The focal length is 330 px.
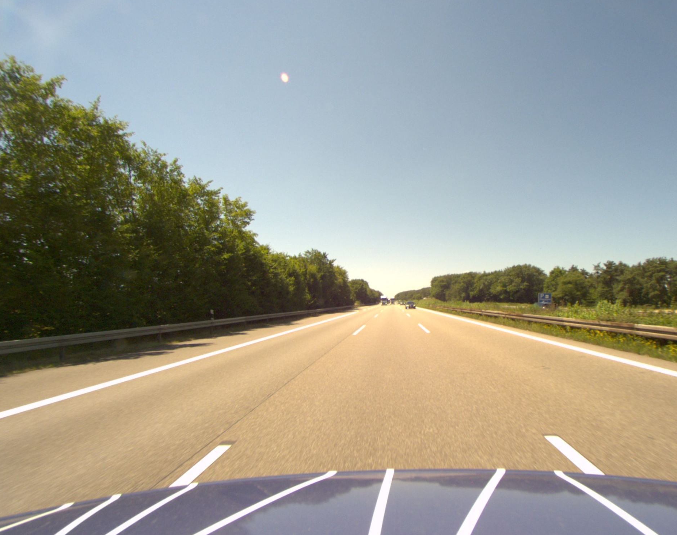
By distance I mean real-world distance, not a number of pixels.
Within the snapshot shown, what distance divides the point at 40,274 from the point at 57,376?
583cm

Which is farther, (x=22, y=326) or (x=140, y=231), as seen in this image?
(x=140, y=231)

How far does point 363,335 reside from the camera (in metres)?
15.8

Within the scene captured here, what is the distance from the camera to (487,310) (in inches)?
873

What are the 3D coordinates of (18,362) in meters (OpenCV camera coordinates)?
(-9.49, 2.99, 11.38)

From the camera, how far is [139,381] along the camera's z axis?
8126 millimetres

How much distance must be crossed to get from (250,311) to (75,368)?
16.0 m

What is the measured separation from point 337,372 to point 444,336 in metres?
7.43

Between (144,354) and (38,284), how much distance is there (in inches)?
145

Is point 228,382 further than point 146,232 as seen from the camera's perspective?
No

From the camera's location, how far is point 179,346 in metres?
14.5

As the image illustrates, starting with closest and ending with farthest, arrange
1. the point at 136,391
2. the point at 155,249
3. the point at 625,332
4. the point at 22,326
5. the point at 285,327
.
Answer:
the point at 136,391
the point at 625,332
the point at 22,326
the point at 155,249
the point at 285,327

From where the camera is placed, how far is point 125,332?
1547cm

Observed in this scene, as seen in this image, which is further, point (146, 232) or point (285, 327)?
point (285, 327)

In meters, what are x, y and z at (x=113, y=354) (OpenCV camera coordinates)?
(-7.99, 3.24, 13.11)

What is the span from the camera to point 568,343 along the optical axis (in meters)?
10.1

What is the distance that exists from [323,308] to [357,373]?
41.9m

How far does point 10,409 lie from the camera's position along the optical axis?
20.5 ft

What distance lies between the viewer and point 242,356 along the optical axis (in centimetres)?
1095

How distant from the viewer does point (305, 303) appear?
41.9 m

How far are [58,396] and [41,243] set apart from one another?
26.2 feet

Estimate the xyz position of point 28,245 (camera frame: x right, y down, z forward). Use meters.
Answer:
(-9.67, -0.56, 12.41)

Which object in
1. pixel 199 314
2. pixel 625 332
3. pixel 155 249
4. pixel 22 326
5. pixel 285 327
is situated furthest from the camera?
pixel 285 327
